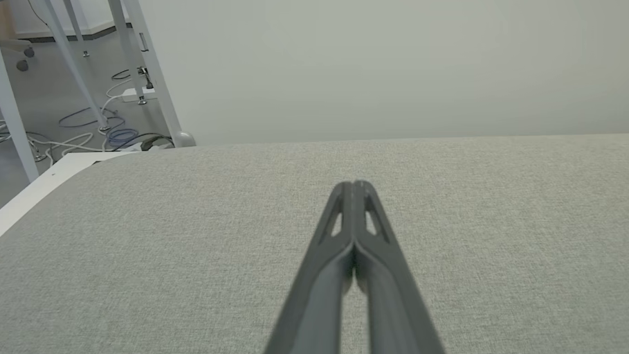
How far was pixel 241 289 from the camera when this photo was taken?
0.27 meters

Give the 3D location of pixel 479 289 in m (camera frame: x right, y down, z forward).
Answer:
(0.125, 0.085, 0.247)

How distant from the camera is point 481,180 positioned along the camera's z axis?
1.157 feet

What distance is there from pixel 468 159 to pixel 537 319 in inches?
8.31

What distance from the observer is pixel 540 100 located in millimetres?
614

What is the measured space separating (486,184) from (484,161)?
0.173ft

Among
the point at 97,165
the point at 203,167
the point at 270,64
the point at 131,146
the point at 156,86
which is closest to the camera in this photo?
the point at 203,167

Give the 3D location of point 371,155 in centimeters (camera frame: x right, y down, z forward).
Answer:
(7.2, -2.7, 42.1)

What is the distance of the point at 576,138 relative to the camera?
1.434ft

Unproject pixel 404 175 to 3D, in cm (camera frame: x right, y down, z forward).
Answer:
(10.1, -0.2, 37.3)

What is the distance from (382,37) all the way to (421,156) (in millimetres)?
288

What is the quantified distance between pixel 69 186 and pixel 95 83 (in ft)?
5.73

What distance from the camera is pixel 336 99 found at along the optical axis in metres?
0.68

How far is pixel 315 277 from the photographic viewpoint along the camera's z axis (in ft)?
0.23

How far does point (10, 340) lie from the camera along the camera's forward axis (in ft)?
0.86

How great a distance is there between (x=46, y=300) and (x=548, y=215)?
0.45 m

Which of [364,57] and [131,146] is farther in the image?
[131,146]

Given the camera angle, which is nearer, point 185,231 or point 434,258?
point 434,258

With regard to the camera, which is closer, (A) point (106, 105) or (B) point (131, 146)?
(B) point (131, 146)

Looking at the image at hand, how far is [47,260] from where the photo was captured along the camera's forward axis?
32.8cm

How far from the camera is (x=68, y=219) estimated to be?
0.38m

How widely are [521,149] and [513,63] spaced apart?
0.864 feet

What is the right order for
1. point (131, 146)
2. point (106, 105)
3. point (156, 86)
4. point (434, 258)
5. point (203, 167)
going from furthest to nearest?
point (106, 105), point (131, 146), point (156, 86), point (203, 167), point (434, 258)
